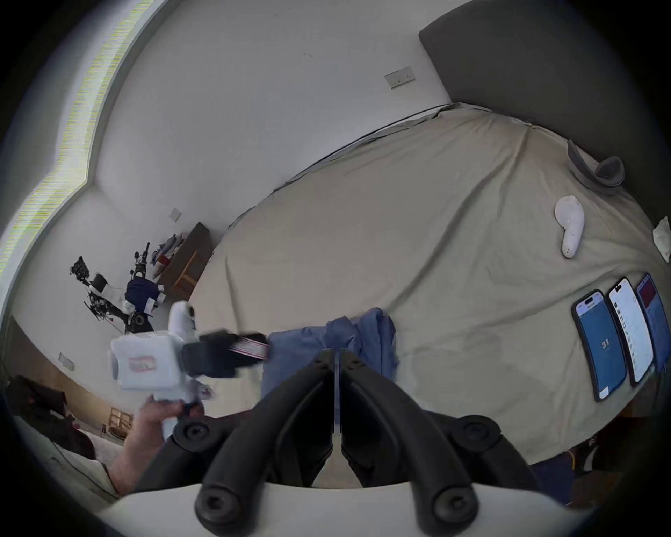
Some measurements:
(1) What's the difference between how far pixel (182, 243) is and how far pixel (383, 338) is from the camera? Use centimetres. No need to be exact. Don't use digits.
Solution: One hundred seventeen centimetres.
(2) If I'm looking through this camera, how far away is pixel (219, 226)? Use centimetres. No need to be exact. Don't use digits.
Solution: One hundred sixty-nine centimetres.
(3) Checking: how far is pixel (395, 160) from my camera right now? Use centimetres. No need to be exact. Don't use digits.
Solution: Sixty-three centimetres.
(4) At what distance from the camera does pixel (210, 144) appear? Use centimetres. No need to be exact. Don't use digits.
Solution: One hundred nine centimetres.
